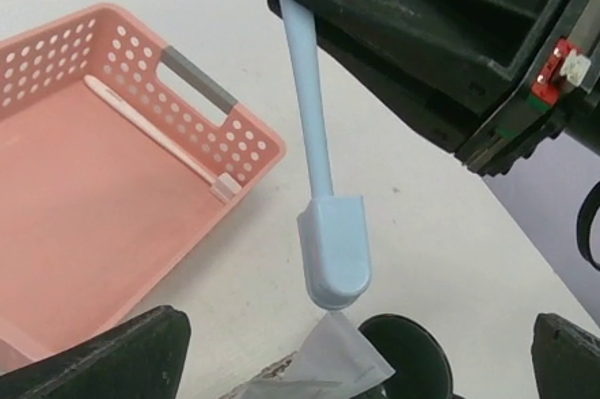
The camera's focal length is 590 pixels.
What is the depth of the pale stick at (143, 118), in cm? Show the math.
Actual size ≈ 17.9 cm
Opposite edges: (93, 76), (233, 194)
Size in pixels = √((233 − 93)² + (194 − 76)²) = 183 px
Distance = focal length × actual size ÷ size in pixels = 590 × 17.9 ÷ 183 = 57.7 cm
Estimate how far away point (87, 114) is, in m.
0.545
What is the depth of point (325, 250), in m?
0.149
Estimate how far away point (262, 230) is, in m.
0.592
